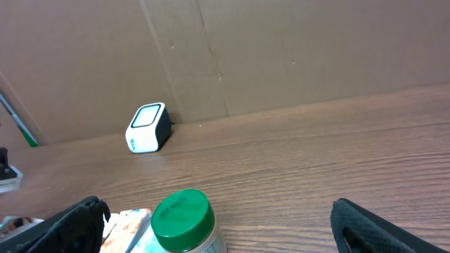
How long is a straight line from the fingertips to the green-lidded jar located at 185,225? About 0.153 m
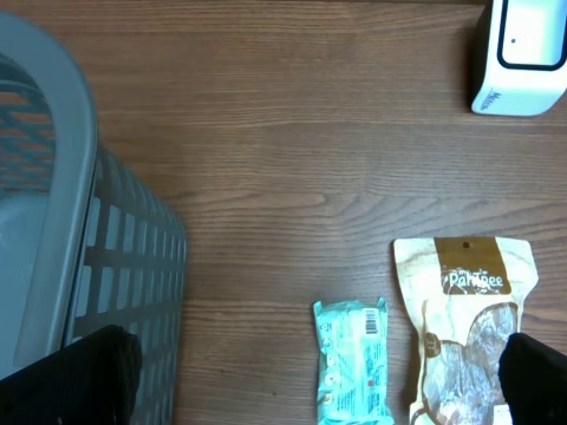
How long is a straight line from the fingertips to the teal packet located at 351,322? About 0.312 m
